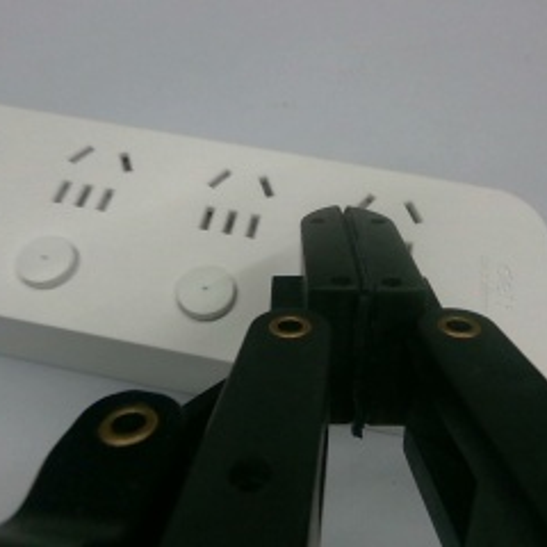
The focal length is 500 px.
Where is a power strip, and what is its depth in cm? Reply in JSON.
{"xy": [67, 242], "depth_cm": 13.5}
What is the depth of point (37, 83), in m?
0.21
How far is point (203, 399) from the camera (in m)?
0.07
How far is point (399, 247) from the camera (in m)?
0.10
